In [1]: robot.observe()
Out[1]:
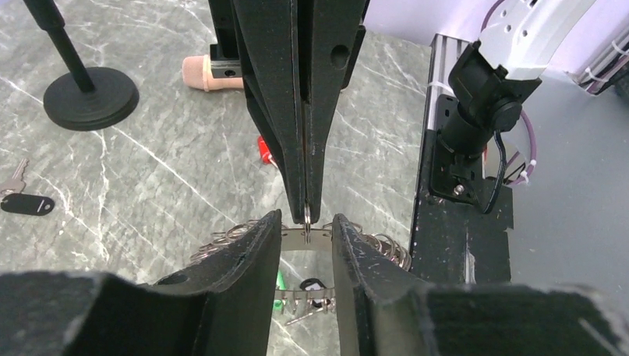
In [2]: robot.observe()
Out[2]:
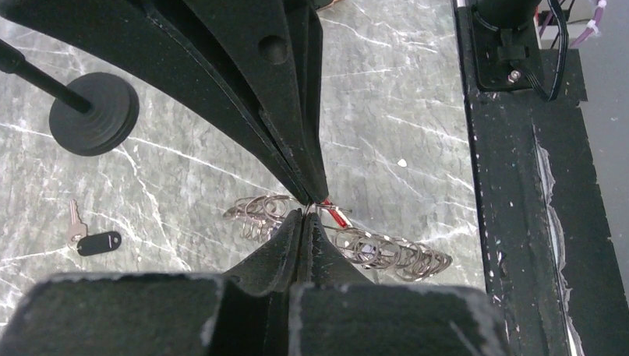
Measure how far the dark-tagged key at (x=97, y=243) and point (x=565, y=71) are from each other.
Approximately 55.5 centimeters.
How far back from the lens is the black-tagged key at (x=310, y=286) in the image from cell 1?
Approximately 34.5 centimeters.
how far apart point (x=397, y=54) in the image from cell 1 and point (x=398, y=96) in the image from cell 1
Approximately 11.7 centimeters.
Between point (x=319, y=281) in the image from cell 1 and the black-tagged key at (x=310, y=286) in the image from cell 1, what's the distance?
Approximately 1.1 centimeters.
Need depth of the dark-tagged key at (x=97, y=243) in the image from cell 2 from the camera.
Approximately 37.5 centimeters.
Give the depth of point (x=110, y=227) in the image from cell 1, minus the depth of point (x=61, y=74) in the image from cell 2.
-9.3 centimeters.
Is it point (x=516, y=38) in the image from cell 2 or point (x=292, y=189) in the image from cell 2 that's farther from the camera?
Point (x=516, y=38) in the image from cell 2.
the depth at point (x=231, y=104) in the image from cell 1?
Approximately 48.3 centimeters.
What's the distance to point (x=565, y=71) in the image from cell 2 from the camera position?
Approximately 36.7 centimeters.
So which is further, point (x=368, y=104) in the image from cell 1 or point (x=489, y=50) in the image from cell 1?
Point (x=368, y=104) in the image from cell 1.
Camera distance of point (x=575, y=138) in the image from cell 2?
Approximately 34.5 centimeters.
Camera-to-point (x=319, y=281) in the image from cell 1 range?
Approximately 34.9 centimeters.
